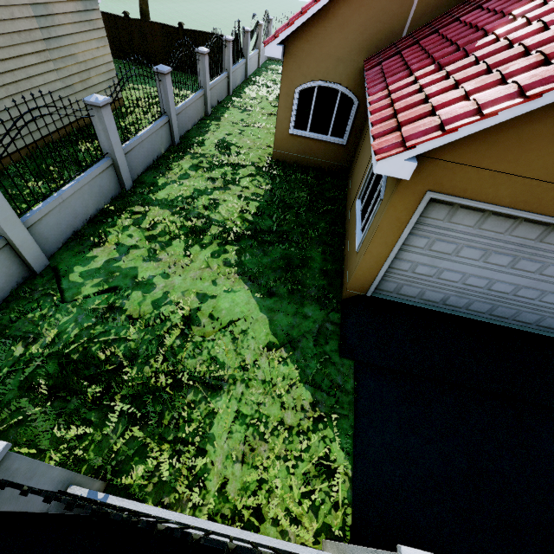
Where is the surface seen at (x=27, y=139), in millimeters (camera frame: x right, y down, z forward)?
(-7621, -4187, 8453)

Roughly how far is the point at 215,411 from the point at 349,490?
92.2 inches

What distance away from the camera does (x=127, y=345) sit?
5090 mm

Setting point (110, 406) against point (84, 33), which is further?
point (84, 33)

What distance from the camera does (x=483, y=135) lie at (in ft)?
11.5

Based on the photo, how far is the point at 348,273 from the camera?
6344mm

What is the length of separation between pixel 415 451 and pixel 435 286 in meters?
3.04

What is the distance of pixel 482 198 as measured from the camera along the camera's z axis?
409cm

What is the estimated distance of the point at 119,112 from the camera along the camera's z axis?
457 inches

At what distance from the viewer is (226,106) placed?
1358cm

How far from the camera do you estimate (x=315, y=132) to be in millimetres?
9500

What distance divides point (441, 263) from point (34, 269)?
8.13 metres

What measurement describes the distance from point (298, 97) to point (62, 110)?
795 cm

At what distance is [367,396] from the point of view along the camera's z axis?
5.00 meters

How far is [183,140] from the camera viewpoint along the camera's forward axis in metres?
10.7

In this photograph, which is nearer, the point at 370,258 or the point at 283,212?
the point at 370,258

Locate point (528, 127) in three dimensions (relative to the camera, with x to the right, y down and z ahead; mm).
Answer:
(3059, -1816, 3369)

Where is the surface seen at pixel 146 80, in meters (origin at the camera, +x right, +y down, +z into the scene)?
(-6.85, -10.31, 14.57)

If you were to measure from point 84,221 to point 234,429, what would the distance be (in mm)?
6175

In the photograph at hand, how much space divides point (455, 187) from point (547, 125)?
3.56 feet

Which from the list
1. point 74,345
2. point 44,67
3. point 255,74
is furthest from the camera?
point 255,74

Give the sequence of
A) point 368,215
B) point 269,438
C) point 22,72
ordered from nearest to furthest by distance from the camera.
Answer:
point 269,438
point 368,215
point 22,72

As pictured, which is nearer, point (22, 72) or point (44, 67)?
point (22, 72)
